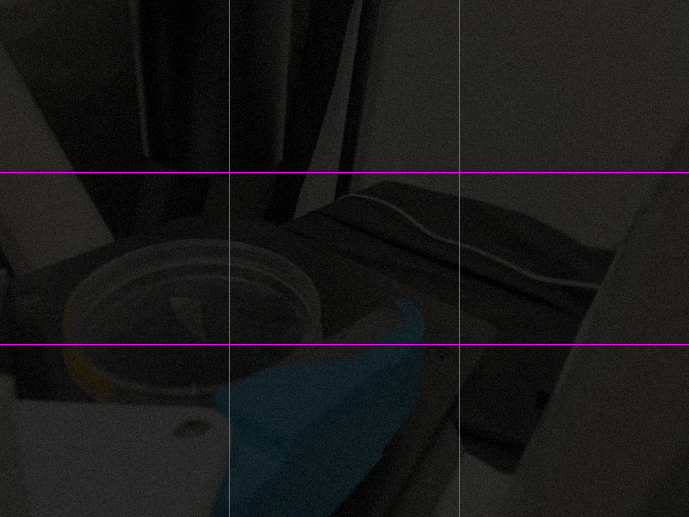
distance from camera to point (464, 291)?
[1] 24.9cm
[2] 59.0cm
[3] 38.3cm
2
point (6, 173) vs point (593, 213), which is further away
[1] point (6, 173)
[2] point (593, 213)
2
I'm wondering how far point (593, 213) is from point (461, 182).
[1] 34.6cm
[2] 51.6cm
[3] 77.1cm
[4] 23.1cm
4
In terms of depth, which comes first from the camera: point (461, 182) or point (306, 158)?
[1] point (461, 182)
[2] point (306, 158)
1
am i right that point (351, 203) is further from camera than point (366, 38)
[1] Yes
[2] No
2
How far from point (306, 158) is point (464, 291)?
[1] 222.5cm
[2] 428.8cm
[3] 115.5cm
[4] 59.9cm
4
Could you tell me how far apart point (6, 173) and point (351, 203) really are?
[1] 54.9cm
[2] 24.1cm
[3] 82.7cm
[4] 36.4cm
1
